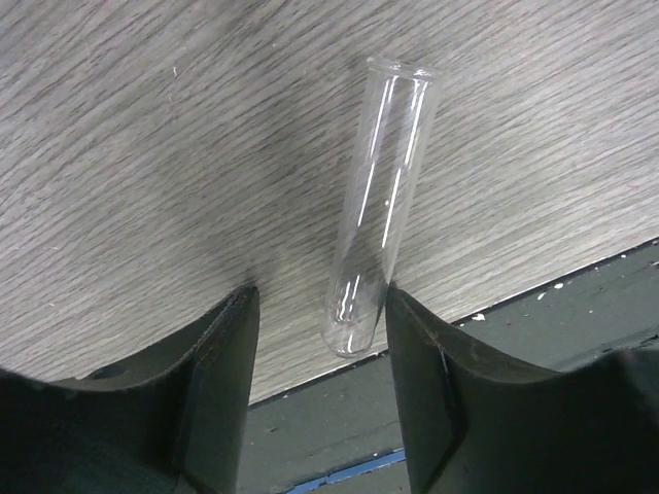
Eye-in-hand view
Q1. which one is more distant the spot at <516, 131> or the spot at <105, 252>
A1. It would be the spot at <105, 252>.

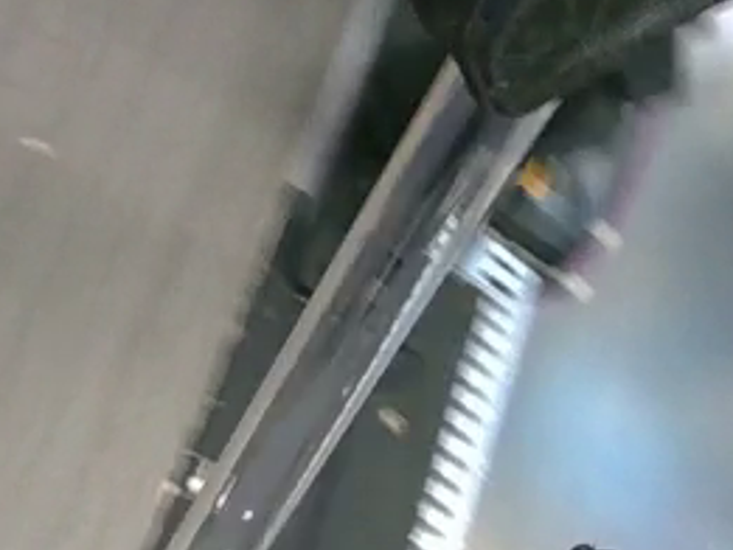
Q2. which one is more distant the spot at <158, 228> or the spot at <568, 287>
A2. It would be the spot at <568, 287>.

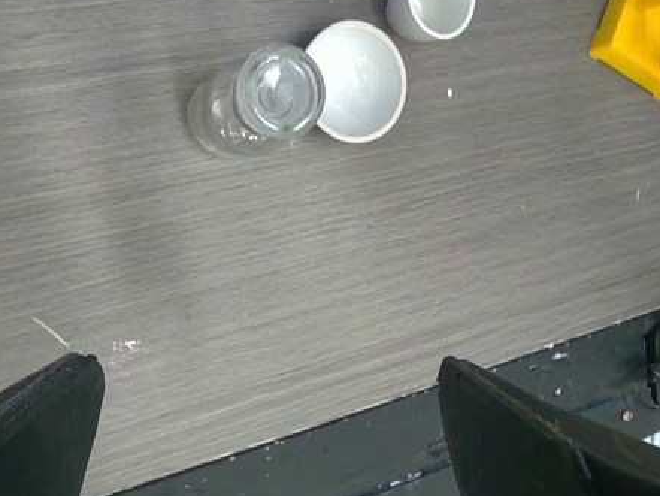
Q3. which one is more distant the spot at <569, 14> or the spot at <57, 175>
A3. It would be the spot at <569, 14>.

